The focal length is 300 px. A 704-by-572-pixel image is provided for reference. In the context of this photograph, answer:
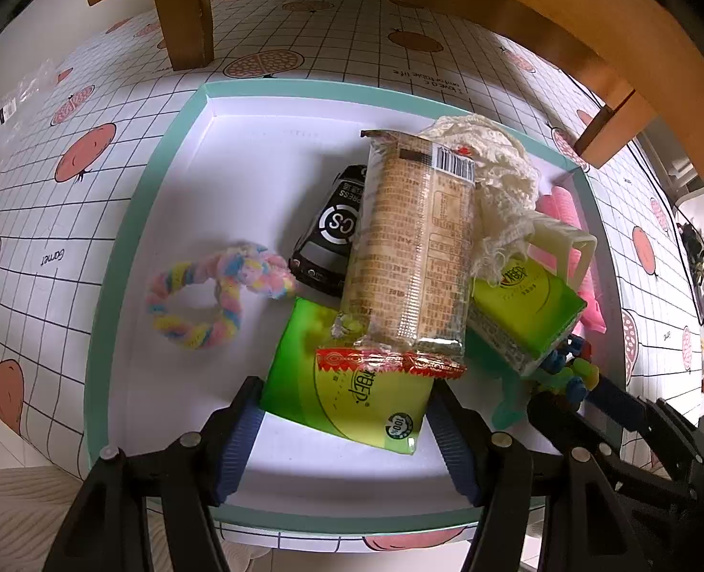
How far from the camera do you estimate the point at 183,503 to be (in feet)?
0.149

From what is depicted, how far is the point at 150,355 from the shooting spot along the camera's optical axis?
0.124m

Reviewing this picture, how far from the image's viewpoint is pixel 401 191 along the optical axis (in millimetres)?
111

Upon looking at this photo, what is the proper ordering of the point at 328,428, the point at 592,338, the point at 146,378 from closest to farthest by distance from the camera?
the point at 328,428, the point at 146,378, the point at 592,338

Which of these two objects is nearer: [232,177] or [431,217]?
[431,217]

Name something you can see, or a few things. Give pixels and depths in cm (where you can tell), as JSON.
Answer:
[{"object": "black packet", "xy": [335, 232], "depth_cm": 13.4}, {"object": "long cracker packet", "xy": [412, 246], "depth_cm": 10.5}, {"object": "pastel braided ring", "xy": [201, 299]}, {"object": "cream knitted cloth", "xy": [498, 170], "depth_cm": 13.0}, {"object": "green tissue pack", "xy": [345, 385], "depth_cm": 9.9}]

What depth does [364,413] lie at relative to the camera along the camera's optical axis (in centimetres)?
9.7

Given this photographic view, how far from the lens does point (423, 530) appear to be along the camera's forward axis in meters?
0.106

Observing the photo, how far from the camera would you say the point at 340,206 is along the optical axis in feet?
0.453

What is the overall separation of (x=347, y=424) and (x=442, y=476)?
0.080 m

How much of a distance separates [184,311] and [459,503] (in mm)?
185

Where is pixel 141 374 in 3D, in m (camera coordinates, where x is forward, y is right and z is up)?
(0.120, -0.110, -0.045)

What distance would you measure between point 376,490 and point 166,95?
0.343m

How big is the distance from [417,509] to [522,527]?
0.105 m

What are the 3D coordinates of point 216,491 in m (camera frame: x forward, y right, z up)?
(0.056, -0.035, -0.052)

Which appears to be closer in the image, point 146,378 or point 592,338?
point 146,378

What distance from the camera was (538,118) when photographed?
260mm

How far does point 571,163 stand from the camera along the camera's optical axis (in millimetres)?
188
